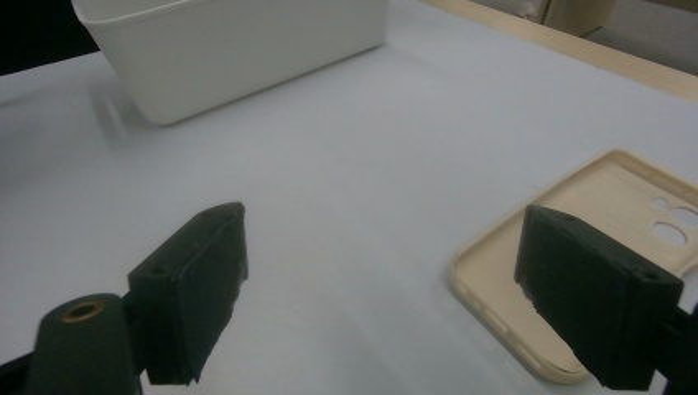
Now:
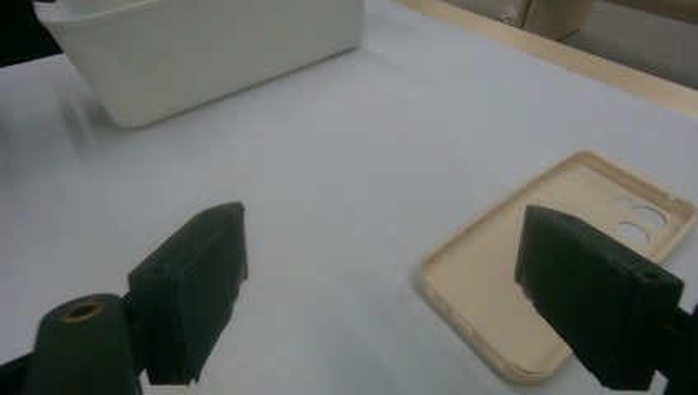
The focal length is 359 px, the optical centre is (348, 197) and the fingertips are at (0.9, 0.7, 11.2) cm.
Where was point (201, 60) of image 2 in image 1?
[229, 58]
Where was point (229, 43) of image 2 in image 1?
[257, 41]
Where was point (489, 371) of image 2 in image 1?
[524, 369]
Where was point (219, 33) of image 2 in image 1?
[247, 32]
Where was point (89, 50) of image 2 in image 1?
[123, 48]
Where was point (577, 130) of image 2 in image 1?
[608, 129]
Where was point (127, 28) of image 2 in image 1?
[160, 27]
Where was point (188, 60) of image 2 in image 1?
[217, 58]
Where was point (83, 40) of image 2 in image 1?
[117, 39]
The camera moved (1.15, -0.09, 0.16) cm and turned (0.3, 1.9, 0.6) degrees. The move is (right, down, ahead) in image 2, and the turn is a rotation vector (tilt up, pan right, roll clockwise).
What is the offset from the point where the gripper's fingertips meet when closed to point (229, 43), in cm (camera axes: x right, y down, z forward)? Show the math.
In image 1: (257, 41)
Lens distortion: small
Without the rotation = (257, 41) rotated by (-0.3, -1.9, -0.6) degrees = (243, 43)
Parallax in x = 243 - 229 = 14 px
Pixels from centre = 243 - 348 = -105 px
Depth = (focal length * move right - pixels from centre * move ahead) / parallax = (359 * 1.15 - (-105) * 0.16) / 14 = (412.85 - (-16.8)) / 14 = 429.65 / 14 = 30.7 cm
Right of the camera = (x - centre x) * depth / focal length = (229 - 348) * 30.7 / 359 = -10.2 cm
Down from the camera = (y - centre y) * depth / focal length = (43 - 197) * 30.7 / 359 = -13.2 cm
From the fingertips = (right, down, depth) - fingertips = (-10.2, -13.2, 30.7) - (0.9, 0.7, 11.2) = (-11.1, -13.9, 19.5) cm
Between the fingers? no
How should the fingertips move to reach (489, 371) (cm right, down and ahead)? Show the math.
In image 1: (524, 369)
Lens distortion: small
Without the rotation = (524, 369) rotated by (-0.3, -1.9, -0.6) degrees = (512, 367)
Parallax in x = 512 - 489 = 23 px
Pixels from centre = 512 - 348 = 164 px
Depth = (focal length * move right - pixels from centre * move ahead) / parallax = (359 * 1.15 - 164 * 0.16) / 23 = (412.85 - 26.24) / 23 = 386.61 / 23 = 16.8 cm
Right of the camera = (x - centre x) * depth / focal length = (489 - 348) * 16.8 / 359 = 6.6 cm
Down from the camera = (y - centre y) * depth / focal length = (371 - 197) * 16.8 / 359 = 8.1 cm
From the fingertips = (right, down, depth) - fingertips = (6.6, 8.1, 16.8) - (0.9, 0.7, 11.2) = (5.7, 7.4, 5.6) cm
Between the fingers? no
